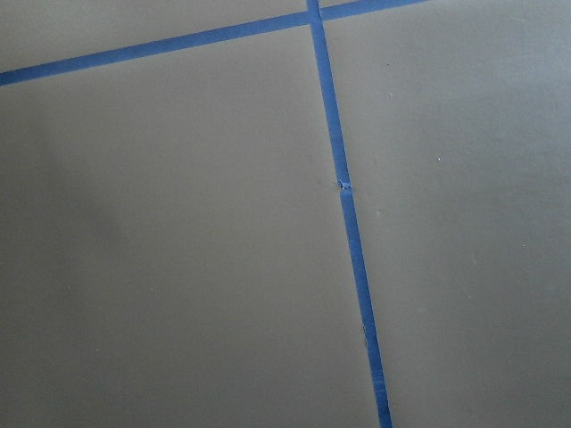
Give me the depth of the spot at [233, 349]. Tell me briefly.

Roughly 34.2 cm from the viewpoint.

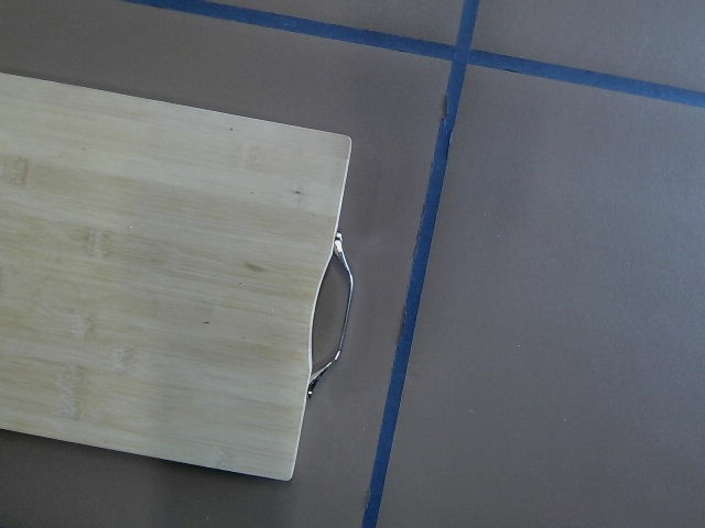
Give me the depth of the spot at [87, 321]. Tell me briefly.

Roughly 34.3 cm from the viewpoint.

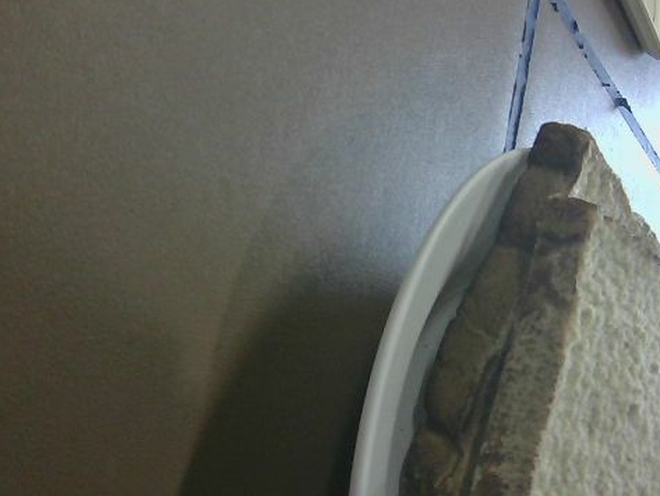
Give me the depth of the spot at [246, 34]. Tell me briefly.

Roughly 16.0 cm from the viewpoint.

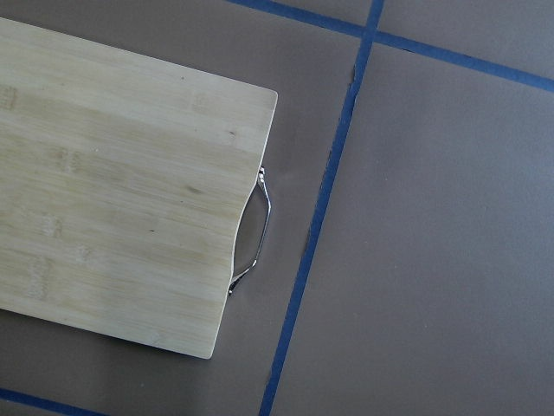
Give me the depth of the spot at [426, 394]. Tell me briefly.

Roughly 37.0 cm from the viewpoint.

